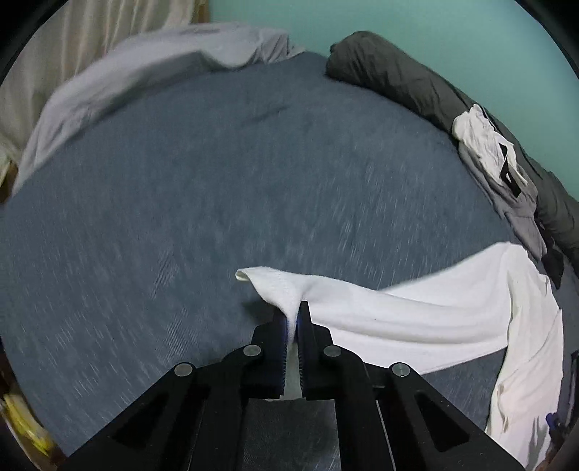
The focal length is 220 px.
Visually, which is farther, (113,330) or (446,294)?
(446,294)

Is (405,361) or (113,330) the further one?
(405,361)

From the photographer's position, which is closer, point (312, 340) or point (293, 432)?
point (312, 340)

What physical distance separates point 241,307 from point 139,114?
44.4cm

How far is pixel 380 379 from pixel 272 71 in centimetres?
80.5

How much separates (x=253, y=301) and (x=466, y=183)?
0.57m

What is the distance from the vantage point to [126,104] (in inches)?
12.96

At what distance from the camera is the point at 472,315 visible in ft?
0.70

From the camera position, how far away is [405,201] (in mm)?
314

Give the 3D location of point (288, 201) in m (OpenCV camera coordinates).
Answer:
(-0.003, -0.052, 0.262)

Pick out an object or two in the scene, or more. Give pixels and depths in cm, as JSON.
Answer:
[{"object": "blue ribbed bed", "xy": [163, 217], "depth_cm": 21.4}]

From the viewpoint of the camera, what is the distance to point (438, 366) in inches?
7.06

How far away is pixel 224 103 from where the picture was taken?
37.8cm

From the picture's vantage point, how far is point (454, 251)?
278mm

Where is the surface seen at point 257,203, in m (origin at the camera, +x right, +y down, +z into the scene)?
(-0.039, -0.048, 0.250)

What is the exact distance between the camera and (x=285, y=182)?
27.7cm

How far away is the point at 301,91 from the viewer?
49.2 cm

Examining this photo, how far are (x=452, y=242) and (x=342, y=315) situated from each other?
0.24 meters
